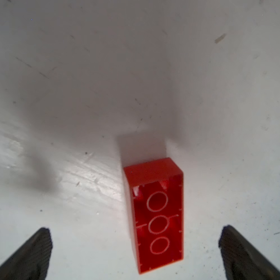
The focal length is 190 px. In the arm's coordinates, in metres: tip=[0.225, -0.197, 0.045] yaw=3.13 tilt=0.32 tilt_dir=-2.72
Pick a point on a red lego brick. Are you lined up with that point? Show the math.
Red lego brick: pixel (157, 216)
Going straight down, the gripper lands at: (119, 191)
Gap right in the image ~ 0.018 m
Gap up in the image ~ -0.006 m
Image right, in the arm's axes = (cos(yaw), sin(yaw)) = (cos(3.13), sin(3.13)) = (-1.000, 0.012)
Image up, in the arm's axes = (-sin(yaw), cos(yaw)) = (-0.012, -1.000)
Move = gap right * image right + gap up * image up = 0.018 * (-1.000, 0.012) + (-0.006) * (-0.012, -1.000) = (-0.018, 0.006) m
New position = tip + move = (0.225, -0.197) + (-0.018, 0.006) = (0.207, -0.191) m
Length of the move = sqrt((-0.018)**2 + 0.006**2) = 0.019 m
Lined up (within 0.02 m)? 0.019 < 0.02, so yes
